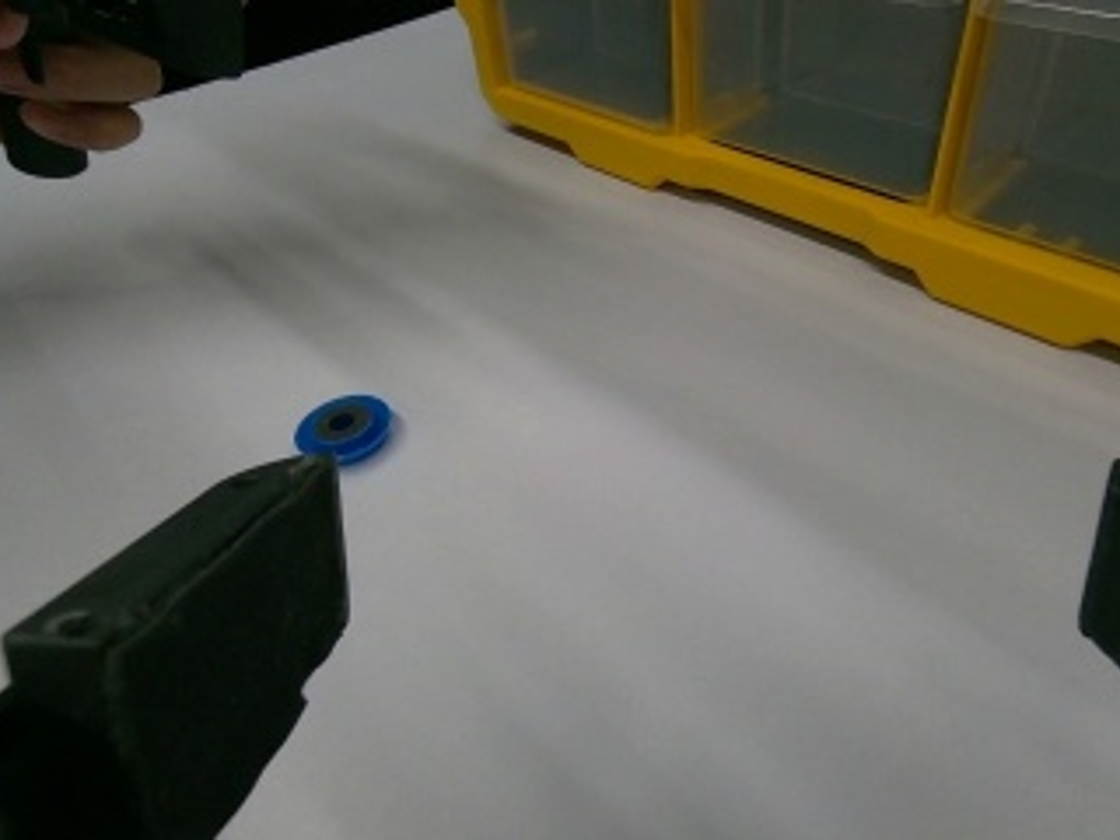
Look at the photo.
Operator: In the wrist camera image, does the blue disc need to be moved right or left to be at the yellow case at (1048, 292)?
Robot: Right
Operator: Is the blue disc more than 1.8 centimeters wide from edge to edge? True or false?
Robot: True
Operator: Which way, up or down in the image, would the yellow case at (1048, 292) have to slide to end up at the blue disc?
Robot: Down
